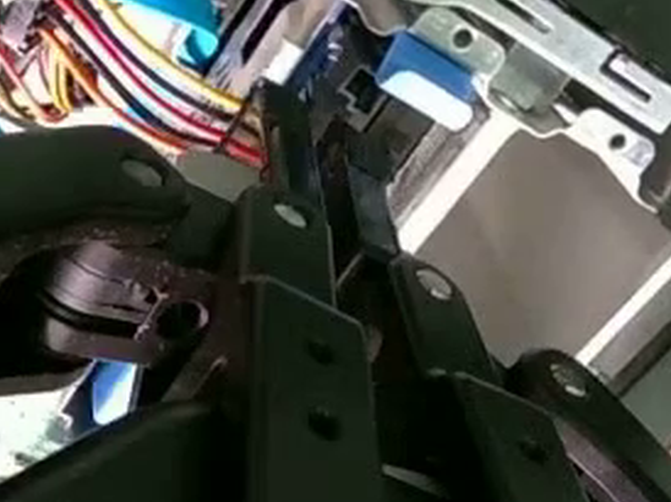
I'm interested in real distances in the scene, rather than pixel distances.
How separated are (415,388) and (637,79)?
0.266 ft

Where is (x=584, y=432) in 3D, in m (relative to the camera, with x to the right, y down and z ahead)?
(0.028, 0.021, 0.114)

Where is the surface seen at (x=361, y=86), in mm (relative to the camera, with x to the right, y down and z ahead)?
(4, -30, 178)

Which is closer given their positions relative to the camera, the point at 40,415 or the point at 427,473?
the point at 427,473

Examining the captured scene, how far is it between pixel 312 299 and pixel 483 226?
0.20 metres

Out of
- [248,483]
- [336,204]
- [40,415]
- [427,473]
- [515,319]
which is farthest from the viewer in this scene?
[40,415]

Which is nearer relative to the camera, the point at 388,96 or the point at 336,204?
the point at 336,204

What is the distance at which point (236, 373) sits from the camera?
0.09 metres

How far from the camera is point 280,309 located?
0.10m

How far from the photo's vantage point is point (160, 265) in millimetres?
108

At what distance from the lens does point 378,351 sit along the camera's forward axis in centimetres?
12.2

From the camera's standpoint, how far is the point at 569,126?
7.05 inches

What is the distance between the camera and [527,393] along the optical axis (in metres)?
0.12

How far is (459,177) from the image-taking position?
186 millimetres

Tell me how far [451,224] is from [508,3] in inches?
6.43

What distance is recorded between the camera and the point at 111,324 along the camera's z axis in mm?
109

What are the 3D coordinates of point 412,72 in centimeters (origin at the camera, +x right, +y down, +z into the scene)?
(1.3, -3.1, 16.6)

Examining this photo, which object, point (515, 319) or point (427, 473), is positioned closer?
point (427, 473)

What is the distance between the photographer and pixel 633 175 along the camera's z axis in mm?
187

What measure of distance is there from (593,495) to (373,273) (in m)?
0.04

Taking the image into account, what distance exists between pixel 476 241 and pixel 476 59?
0.13 meters

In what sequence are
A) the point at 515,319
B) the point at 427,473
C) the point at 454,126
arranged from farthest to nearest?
1. the point at 515,319
2. the point at 454,126
3. the point at 427,473
